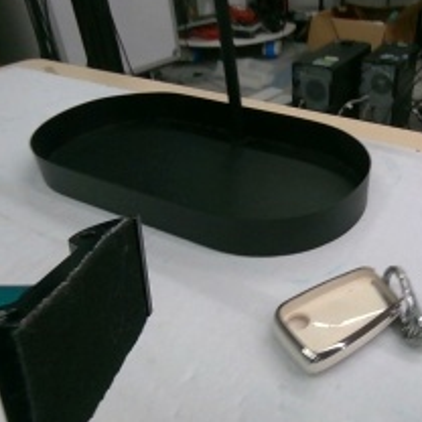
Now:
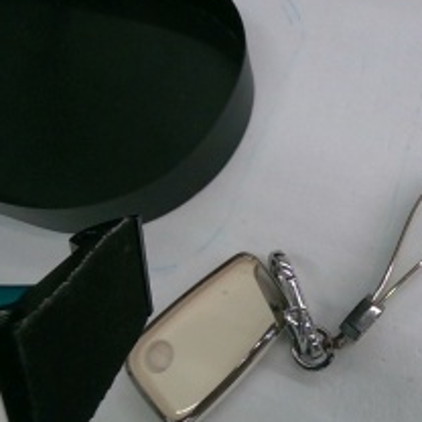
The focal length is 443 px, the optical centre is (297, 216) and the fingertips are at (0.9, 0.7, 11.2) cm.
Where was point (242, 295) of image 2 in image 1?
[363, 292]
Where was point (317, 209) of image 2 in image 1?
[413, 261]
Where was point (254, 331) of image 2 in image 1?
[372, 312]
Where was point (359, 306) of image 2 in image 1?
out of view
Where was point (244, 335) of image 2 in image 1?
[365, 314]
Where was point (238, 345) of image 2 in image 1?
[360, 319]
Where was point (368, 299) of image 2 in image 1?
out of view
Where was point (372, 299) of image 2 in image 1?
out of view
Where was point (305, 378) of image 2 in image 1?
[410, 357]
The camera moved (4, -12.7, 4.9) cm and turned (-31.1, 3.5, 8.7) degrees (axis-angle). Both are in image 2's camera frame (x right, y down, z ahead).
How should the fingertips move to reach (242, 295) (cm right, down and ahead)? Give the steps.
Match in image 1: (363, 292)
Lens distortion: small
With the camera's turn undone = (363, 292) rotated by (31.1, -3.5, -8.7) degrees = (330, 34)
Parallax in y = 34 − 295 = -261 px
Pixels from centre = 34 − 216 = -182 px
Depth = (focal length × move down − pixels from centre × move ahead) / parallax = (443 × (-12.7) − (-182) × 4.9) / (-261) = (-5626.1 − (-891.8)) / (-261) = -4734.3 / (-261) = 18.1 cm
Right of the camera = (x − centre x) × depth / focal length = (242 − 297) × 18.1 / 443 = -2.2 cm
Down from the camera = (y − centre y) × depth / focal length = (295 − 216) × 18.1 / 443 = 3.2 cm
Offset = (right, down, depth) − fingertips = (-2.2, 3.2, 18.1) − (0.9, 0.7, 11.2) = (-3.1, 2.5, 6.9) cm
If I closed now, would that point be between the fingertips? no
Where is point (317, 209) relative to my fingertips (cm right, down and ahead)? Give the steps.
Match in image 1: (413, 261)
Lens distortion: small
With the camera's turn undone = (413, 261) rotated by (31.1, -3.5, -8.7) degrees = (381, -10)
Parallax in y = -10 − 209 = -219 px
Pixels from centre = -10 − 216 = -226 px
Depth = (focal length × move down − pixels from centre × move ahead) / parallax = (443 × (-12.7) − (-226) × 4.9) / (-219) = (-5626.1 − (-1107.4)) / (-219) = -4518.7 / (-219) = 20.6 cm
Right of the camera = (x − centre x) × depth / focal length = (317 − 297) × 20.6 / 443 = 0.9 cm
Down from the camera = (y − centre y) × depth / focal length = (209 − 216) × 20.6 / 443 = -0.3 cm
Offset = (right, down, depth) − fingertips = (0.9, -0.3, 20.6) − (0.9, 0.7, 11.2) = (0.0, -1.0, 9.4) cm
If I closed now, would that point be between the fingertips? no
